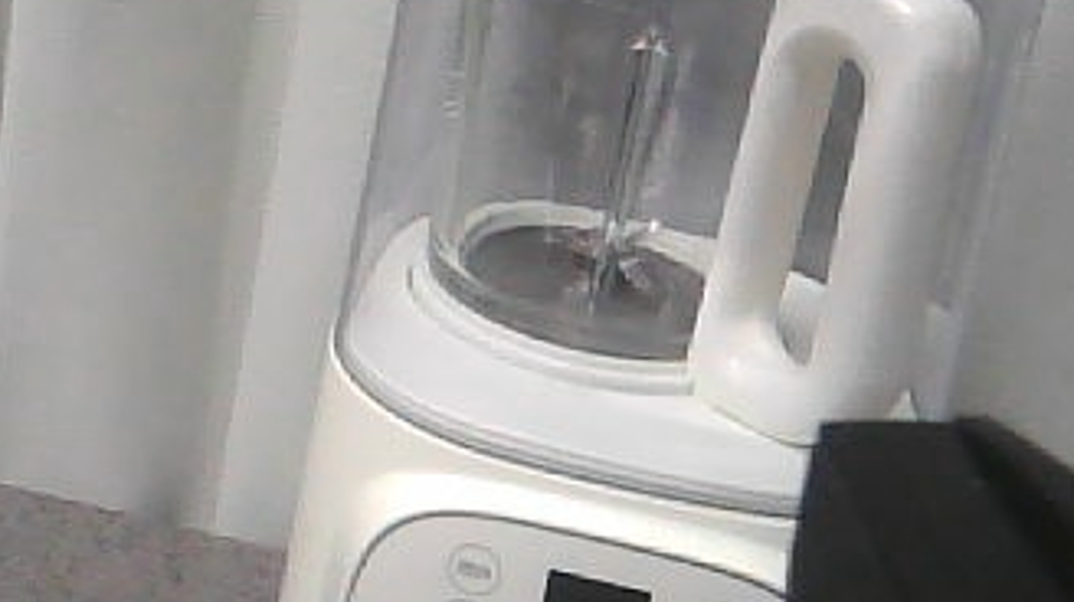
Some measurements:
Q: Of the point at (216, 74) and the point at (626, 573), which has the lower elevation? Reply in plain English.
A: The point at (626, 573) is lower.
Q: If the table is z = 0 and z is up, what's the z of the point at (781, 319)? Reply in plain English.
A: It's 19.6cm up.
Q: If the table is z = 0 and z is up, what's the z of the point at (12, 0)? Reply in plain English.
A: Its height is 22.0cm.
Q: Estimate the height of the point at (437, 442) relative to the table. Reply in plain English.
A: Its height is 16.0cm.
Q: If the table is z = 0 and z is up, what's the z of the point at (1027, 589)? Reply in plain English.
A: It's 35.0cm up.
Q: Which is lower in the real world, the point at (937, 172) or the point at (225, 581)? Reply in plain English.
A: It's the point at (225, 581).
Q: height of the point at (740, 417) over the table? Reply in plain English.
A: Its height is 17.3cm.
